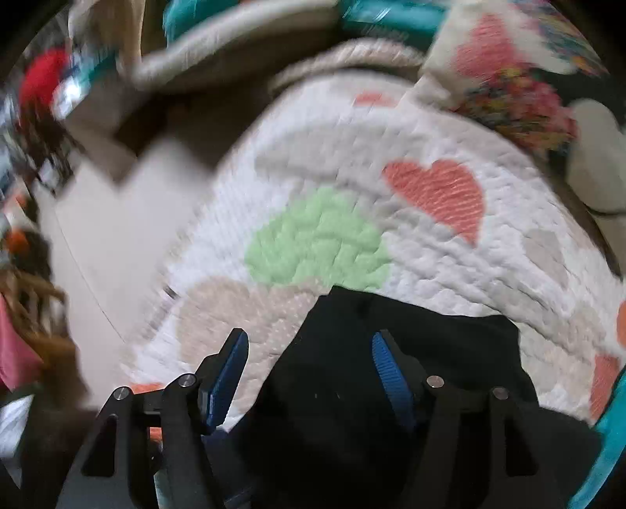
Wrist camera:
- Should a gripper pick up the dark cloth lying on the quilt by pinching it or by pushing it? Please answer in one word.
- Pinching
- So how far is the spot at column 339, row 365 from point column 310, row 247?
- 8.4 centimetres
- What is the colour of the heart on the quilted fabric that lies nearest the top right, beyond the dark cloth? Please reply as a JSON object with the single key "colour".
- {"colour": "red"}
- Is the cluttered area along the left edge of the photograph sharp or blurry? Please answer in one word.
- Blurry
